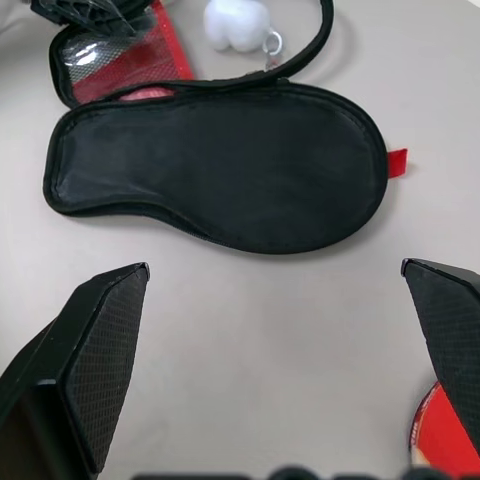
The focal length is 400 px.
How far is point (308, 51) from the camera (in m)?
0.315
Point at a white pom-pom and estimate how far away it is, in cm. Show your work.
Location: (239, 24)
Endpoints: (205, 26), (270, 26)
Size in the image = 270 - 205 = 65 px
Actual size ≈ 5.7 cm
Depth = focal length × actual size / size in the image = 400 × 5.7 / 65 = 35.1 cm
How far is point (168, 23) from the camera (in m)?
0.353
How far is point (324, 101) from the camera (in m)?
0.314
